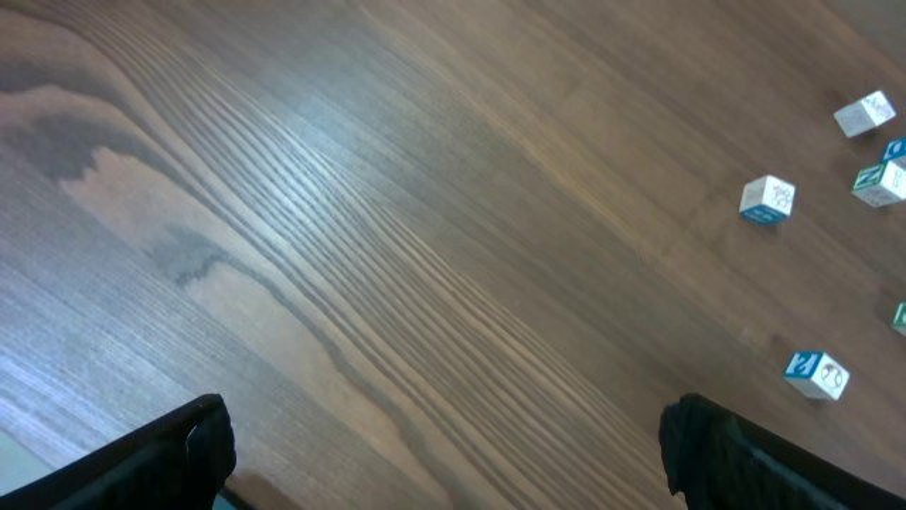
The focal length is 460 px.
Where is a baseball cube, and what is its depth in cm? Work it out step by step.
Location: (879, 186)
Endpoints: (879, 165), (879, 206)
Apparent size = 206 - 165 = 41 px
Physical size ≈ 4.1 cm
Distance from the camera = focal length × physical size / apparent size = 460 × 4.1 / 41 = 46.0 cm
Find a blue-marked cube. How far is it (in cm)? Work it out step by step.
Location: (816, 374)
Endpoints: (806, 394), (828, 355)
Apparent size = √((828 - 806)² + (394 - 355)²) = 45 px
Physical size ≈ 4.1 cm
Distance from the camera = focal length × physical size / apparent size = 460 × 4.1 / 45 = 41.9 cm
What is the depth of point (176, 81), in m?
0.38
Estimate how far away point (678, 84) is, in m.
0.46
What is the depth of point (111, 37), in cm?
37.5
